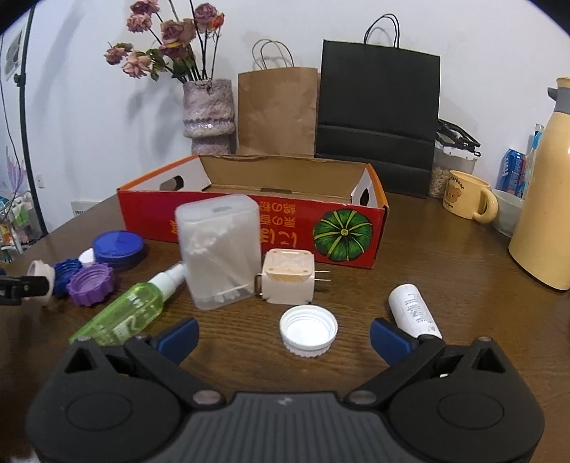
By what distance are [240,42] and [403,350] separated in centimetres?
75.9

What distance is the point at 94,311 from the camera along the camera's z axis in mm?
199

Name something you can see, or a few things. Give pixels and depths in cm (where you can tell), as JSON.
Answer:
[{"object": "white screw cap", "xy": [307, 331], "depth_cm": 17.8}, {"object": "black paper bag", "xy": [377, 114], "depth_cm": 45.9}, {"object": "open red cardboard box", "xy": [281, 223], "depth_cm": 26.3}, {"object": "brown paper bag", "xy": [278, 110], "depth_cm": 54.6}, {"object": "tall cream flask", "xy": [545, 199]}, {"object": "yellow mug", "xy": [463, 199], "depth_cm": 41.7}]

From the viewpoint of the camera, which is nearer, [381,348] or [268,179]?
[381,348]

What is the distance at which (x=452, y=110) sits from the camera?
485 millimetres

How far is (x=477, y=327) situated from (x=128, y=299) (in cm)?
30.2

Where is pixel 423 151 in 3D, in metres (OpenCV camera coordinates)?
(0.284, -0.219, 0.466)

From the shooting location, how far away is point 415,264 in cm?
28.5

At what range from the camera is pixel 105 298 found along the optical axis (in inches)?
8.49

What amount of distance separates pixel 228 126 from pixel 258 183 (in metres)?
0.223

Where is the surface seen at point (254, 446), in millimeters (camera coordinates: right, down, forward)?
(-6, 36, 40)

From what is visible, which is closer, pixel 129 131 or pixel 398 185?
pixel 398 185

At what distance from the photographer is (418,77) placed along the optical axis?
0.392 meters

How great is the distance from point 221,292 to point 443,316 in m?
0.201

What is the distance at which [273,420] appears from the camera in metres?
0.048

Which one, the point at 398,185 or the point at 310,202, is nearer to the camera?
the point at 310,202

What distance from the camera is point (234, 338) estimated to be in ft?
0.628

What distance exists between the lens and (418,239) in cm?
34.0
